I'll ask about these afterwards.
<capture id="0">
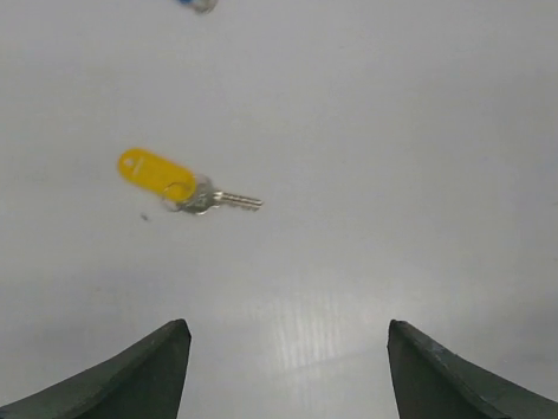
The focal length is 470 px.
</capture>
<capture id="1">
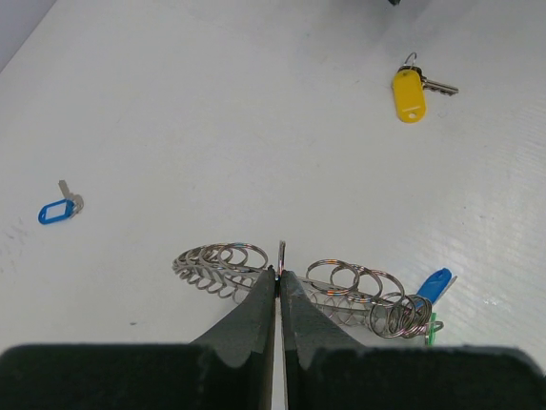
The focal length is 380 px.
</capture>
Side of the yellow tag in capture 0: left.
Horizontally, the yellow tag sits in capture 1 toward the right.
